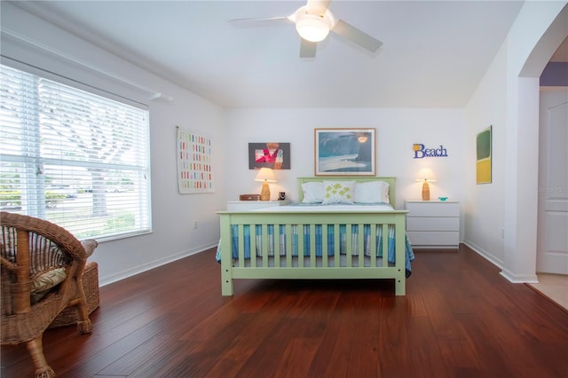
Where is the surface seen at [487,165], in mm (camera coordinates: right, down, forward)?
(2446, -282, 3225)

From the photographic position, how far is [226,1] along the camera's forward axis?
2.34 meters

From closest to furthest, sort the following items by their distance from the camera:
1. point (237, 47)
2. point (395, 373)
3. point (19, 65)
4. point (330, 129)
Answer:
point (395, 373) → point (19, 65) → point (237, 47) → point (330, 129)

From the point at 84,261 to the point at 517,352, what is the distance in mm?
2384

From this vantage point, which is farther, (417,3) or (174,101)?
(174,101)

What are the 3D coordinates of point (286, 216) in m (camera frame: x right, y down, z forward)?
(0.02, 0.24, 2.28)

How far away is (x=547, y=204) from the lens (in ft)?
8.52

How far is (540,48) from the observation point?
2195mm

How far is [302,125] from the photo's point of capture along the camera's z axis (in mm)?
4344

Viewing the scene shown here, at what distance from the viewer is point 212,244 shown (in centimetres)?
410

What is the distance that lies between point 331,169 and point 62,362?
3672 mm

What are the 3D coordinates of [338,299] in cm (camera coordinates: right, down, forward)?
(43, 87, 212)

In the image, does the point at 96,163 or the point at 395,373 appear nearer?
the point at 395,373

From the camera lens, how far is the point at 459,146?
407 cm

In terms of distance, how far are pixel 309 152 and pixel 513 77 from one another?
2.56 m

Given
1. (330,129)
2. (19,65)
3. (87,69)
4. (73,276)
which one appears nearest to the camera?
(73,276)

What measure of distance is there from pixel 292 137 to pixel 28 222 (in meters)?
3.57

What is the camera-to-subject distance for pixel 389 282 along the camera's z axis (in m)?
2.49

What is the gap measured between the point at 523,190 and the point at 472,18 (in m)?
1.74

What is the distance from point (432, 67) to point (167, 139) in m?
3.39

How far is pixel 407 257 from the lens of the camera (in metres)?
2.23

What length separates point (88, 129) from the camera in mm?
2436

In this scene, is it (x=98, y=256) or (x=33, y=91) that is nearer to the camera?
(x=33, y=91)
